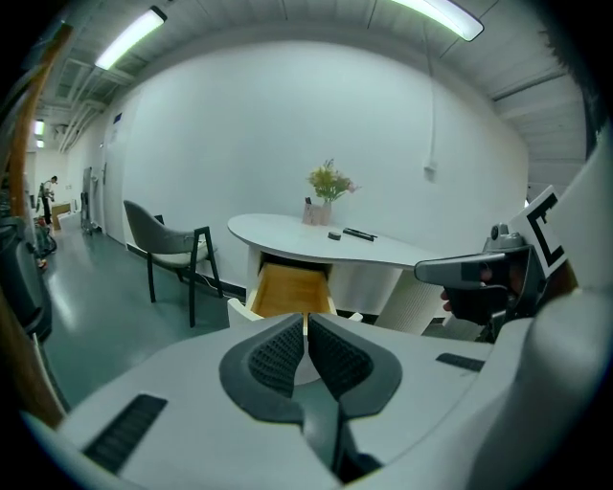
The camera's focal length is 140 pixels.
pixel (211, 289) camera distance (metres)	1.171
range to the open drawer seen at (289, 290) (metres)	0.559
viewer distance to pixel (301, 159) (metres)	0.879
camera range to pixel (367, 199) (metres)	0.920
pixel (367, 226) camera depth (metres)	0.966
